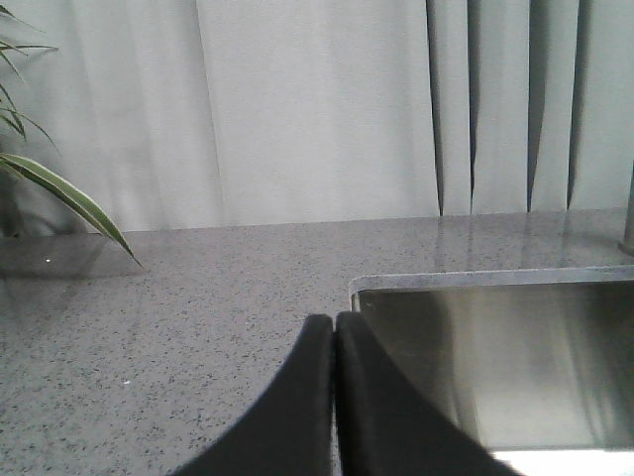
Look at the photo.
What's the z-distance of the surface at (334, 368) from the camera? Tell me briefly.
91 mm or so.

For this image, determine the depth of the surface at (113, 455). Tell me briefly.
About 272 mm.

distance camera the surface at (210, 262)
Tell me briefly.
Approximately 529 mm.

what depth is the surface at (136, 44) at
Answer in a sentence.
The depth is 585 mm.

